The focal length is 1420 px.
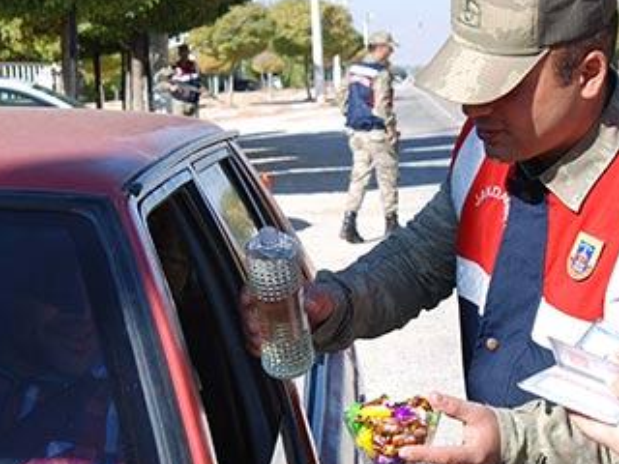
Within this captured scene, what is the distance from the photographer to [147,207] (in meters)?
2.11

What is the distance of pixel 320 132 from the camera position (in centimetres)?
3448

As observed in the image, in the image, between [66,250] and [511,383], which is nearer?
[66,250]

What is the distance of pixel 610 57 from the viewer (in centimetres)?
239

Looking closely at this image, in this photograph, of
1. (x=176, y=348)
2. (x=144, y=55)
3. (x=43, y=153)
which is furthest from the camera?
(x=144, y=55)

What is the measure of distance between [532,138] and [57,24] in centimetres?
1562

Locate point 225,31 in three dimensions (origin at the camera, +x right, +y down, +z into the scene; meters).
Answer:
(-4.09, -9.71, 68.96)

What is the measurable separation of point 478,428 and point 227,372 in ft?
2.41

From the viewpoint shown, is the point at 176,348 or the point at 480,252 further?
the point at 480,252

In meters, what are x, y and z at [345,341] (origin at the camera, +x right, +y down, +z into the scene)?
(0.07, 0.21, 2.66)

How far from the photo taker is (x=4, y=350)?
6.38 feet

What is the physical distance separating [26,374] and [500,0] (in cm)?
97

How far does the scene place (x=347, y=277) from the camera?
268cm

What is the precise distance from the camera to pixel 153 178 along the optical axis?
2241 mm

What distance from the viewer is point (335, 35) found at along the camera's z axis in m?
77.2

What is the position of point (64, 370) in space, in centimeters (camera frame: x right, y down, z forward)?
(-32, 18, 187)

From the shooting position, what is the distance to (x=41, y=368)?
189 centimetres

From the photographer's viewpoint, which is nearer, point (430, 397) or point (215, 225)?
point (430, 397)

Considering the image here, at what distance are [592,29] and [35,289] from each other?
3.32 feet

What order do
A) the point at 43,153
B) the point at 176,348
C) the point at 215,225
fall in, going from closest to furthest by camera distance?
the point at 176,348 → the point at 43,153 → the point at 215,225

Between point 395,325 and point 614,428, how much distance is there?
40.2 inches

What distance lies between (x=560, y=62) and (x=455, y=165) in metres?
0.42

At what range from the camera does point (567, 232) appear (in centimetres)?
230
